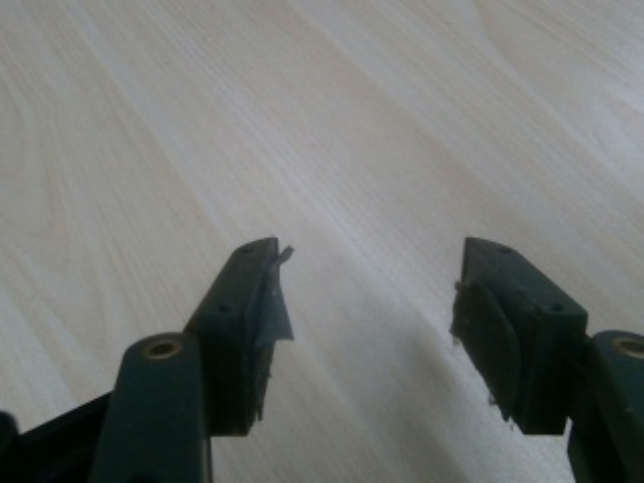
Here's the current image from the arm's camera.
**At what distance from the camera does the bench located at (369, 121) appear?**
approximately 6.3 inches

**Tell me how far into the scene the surface at (626, 133) sits, measured from the camera.**
approximately 6.1 inches

**From this vantage point, how far off is the surface at (518, 121)?**
approximately 6.2 inches

**The surface at (411, 391) closer than 10 inches to the lens? Write 1 for yes and 0 for no.**
1

**2 inches — is the surface at (65, 312) closer than that to the camera? Write 1 for yes and 0 for no.**
0

**hey which is further back, the surface at (331, 369) or the surface at (230, 147)**
the surface at (230, 147)

**The surface at (51, 288) is how far from the camera?**
approximately 5.4 inches

